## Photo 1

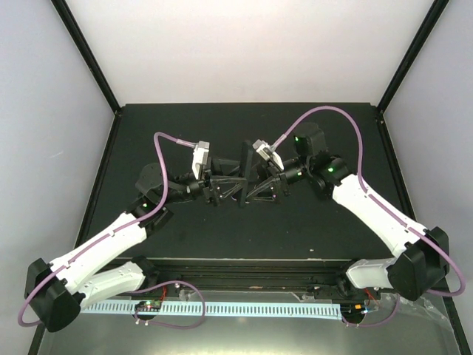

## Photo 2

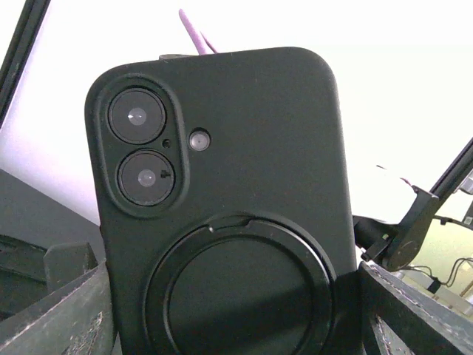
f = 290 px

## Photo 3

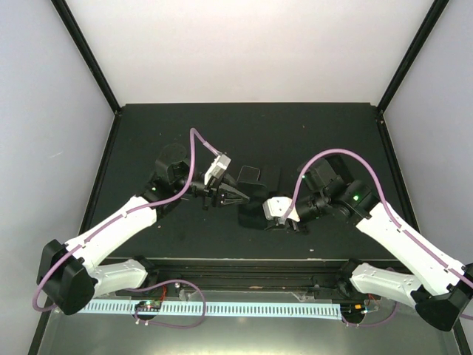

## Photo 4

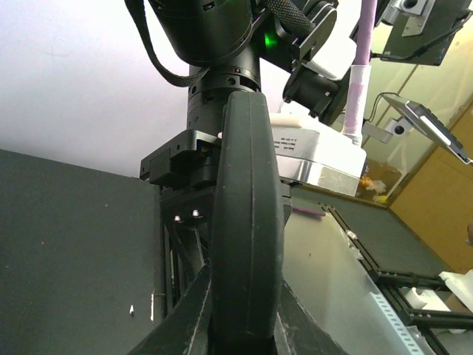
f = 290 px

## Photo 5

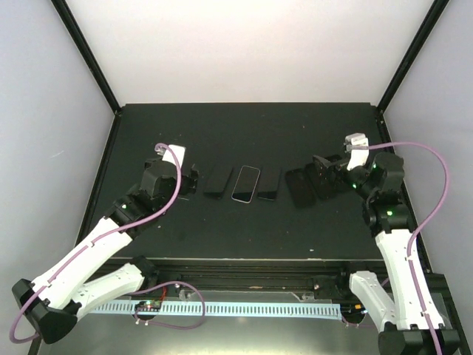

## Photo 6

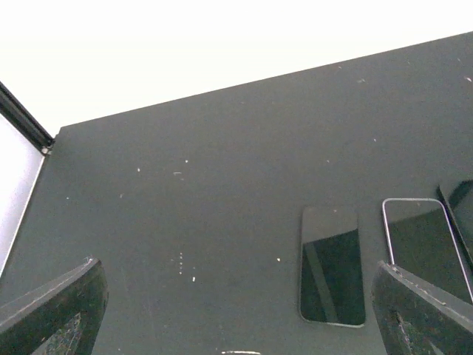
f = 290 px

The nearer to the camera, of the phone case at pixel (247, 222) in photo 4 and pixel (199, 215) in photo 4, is the phone case at pixel (247, 222) in photo 4.
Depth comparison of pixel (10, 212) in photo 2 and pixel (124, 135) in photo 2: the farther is pixel (10, 212) in photo 2.
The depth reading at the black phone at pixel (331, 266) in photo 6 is 34.6 centimetres.
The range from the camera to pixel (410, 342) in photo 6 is 8.0 centimetres.
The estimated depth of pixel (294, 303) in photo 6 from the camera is 32.9 centimetres.
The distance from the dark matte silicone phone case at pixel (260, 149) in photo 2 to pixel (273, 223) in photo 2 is 2.4 centimetres.
